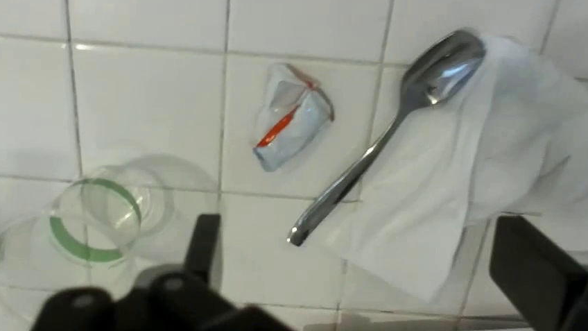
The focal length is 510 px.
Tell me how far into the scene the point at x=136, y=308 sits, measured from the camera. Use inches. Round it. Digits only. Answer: 4
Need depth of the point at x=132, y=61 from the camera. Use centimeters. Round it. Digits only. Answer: 36
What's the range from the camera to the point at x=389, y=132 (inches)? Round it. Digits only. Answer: 15
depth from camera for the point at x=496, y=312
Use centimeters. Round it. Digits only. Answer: 47
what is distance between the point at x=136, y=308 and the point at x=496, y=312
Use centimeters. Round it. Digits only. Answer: 43
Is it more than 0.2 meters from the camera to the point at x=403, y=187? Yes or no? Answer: yes
